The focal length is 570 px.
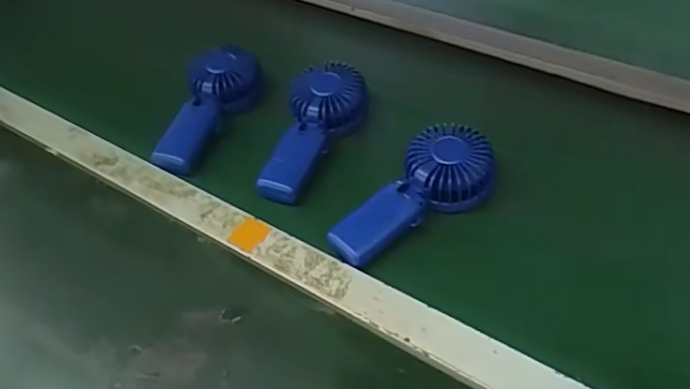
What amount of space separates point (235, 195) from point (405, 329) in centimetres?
22.2

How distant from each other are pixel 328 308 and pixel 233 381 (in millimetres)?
95

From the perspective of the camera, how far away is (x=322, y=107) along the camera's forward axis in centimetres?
59.8

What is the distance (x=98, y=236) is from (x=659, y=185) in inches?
24.06

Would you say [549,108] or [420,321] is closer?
[420,321]

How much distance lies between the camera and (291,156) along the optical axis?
0.572m

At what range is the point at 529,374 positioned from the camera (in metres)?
0.424

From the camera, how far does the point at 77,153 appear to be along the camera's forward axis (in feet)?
2.006

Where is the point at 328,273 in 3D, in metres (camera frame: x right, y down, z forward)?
(-0.014, 0.069, 0.495)

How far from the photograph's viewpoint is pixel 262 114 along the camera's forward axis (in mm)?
644

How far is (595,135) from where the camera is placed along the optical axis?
2.209ft

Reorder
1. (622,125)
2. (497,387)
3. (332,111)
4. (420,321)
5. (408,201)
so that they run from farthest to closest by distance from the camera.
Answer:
(622,125)
(332,111)
(408,201)
(420,321)
(497,387)

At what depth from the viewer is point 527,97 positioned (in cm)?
68.7

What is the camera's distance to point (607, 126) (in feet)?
2.192

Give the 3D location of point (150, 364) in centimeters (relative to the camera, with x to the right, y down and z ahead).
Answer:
(-15.7, 13.7, 45.6)

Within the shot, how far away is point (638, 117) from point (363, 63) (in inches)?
13.11

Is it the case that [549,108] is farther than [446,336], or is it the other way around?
[549,108]

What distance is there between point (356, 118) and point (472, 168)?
150 mm

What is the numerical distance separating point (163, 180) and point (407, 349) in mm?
301

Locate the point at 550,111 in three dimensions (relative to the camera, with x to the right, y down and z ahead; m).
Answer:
(0.249, -0.101, 0.684)

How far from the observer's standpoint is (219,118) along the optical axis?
634 millimetres

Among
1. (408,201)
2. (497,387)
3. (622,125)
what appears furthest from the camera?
(622,125)
